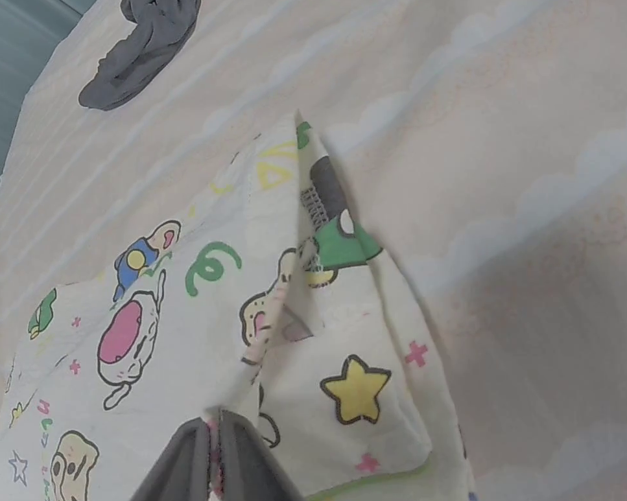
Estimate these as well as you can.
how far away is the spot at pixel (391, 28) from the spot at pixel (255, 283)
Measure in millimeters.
160 mm
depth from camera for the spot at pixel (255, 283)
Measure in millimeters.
102 mm
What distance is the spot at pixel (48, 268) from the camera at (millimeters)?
273 mm
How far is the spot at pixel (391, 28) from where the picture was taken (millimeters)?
169 mm
